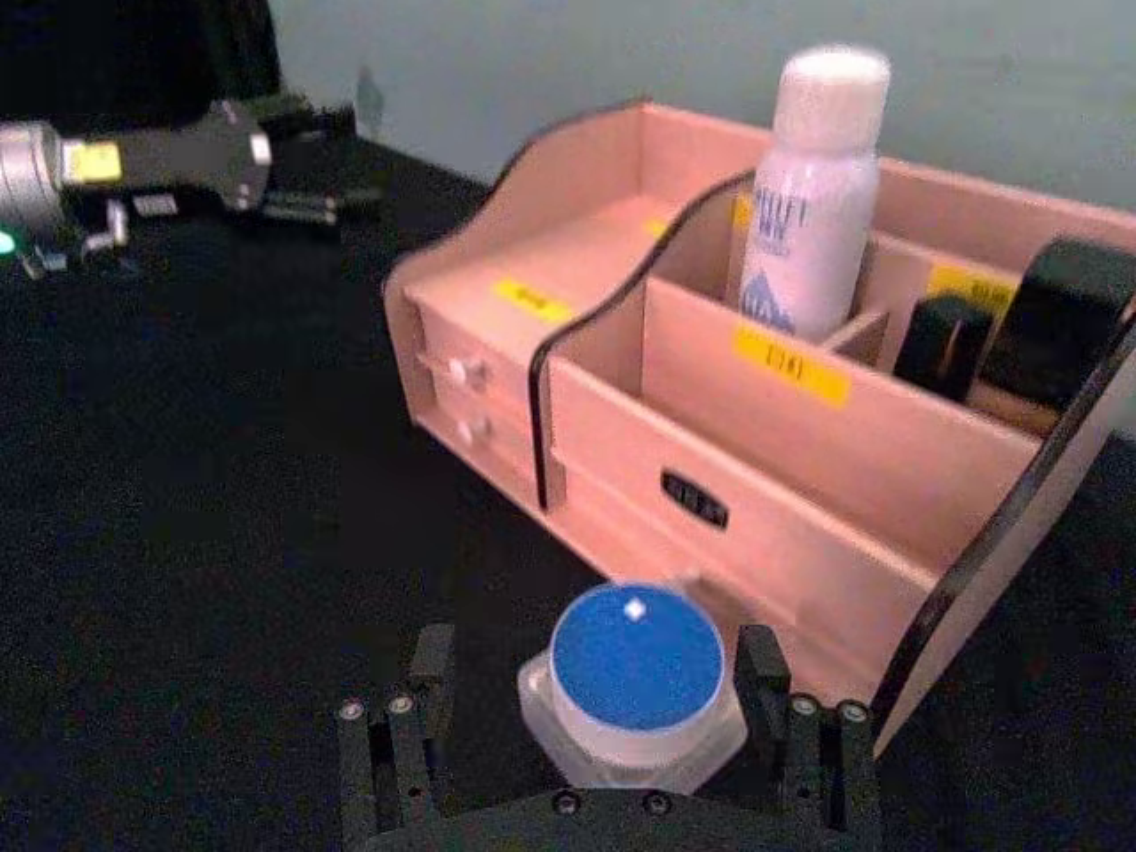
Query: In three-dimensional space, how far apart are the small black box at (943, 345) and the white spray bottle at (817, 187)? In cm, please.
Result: Approximately 6.9 cm.
